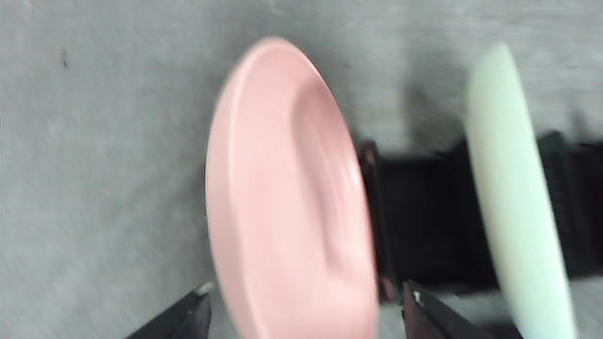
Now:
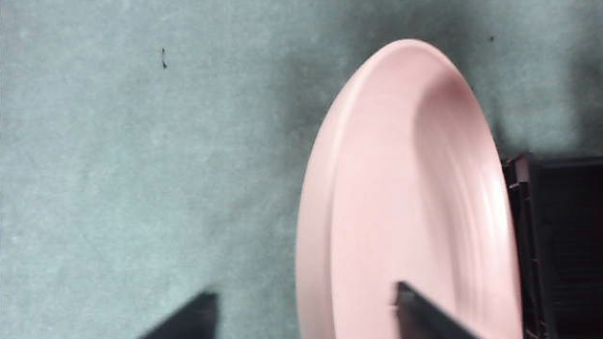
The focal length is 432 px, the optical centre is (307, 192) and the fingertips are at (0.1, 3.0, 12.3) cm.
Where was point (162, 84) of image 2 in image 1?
[62, 82]
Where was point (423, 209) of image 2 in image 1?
[299, 186]
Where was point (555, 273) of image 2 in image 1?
[398, 243]
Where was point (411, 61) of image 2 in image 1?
[285, 61]
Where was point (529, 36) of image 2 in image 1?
[374, 67]
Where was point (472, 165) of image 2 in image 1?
[335, 154]
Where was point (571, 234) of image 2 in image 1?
[408, 213]
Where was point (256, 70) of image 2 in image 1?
[155, 74]
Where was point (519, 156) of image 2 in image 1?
[368, 146]
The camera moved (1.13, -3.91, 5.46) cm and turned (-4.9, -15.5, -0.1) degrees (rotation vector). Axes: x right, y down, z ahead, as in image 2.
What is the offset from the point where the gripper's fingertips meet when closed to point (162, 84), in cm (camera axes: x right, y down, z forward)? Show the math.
Match in image 1: (62, 82)
Lens distortion: small
Without the rotation = (62, 82) rotated by (4.9, 15.5, 0.1) degrees = (195, 55)
Parallax in x = 195 − 162 = 33 px
Pixels from centre = 195 − 307 = -112 px
Depth = (focal length × move right − pixels from centre × move ahead) / parallax = (432 × 1.13 − (-112) × 5.46) / 33 = (488.16 − (-611.52)) / 33 = 1099.68 / 33 = 33.3 cm
Right of the camera = (x − centre x) × depth / focal length = (162 − 307) × 33.3 / 432 = -11.2 cm
Down from the camera = (y − centre y) × depth / focal length = (84 − 192) × 33.3 / 432 = -8.3 cm
Offset = (right, down, depth) − fingertips = (-11.2, -8.3, 33.3) − (0.1, 3.0, 12.3) = (-11.3, -11.3, 21.0) cm
Between the fingers? no
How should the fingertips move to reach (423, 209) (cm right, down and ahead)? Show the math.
Match in image 1: (299, 186)
Lens distortion: small
Without the rotation = (299, 186) rotated by (4.9, 15.5, 0.1) degrees = (419, 148)
Parallax in y = 148 − 209 = -61 px
Pixels from centre = 148 − 192 = -44 px
Depth = (focal length × move down − pixels from centre × move ahead) / parallax = (432 × (-3.91) − (-44) × 5.46) / (-61) = (-1689.12 − (-240.24)) / (-61) = -1448.88 / (-61) = 23.8 cm
Right of the camera = (x − centre x) × depth / focal length = (423 − 307) × 23.8 / 432 = 6.4 cm
Down from the camera = (y − centre y) × depth / focal length = (209 − 192) × 23.8 / 432 = 0.9 cm
Offset = (right, down, depth) − fingertips = (6.4, 0.9, 23.8) − (0.1, 3.0, 12.3) = (6.3, -2.1, 11.5) cm
Between the fingers? no
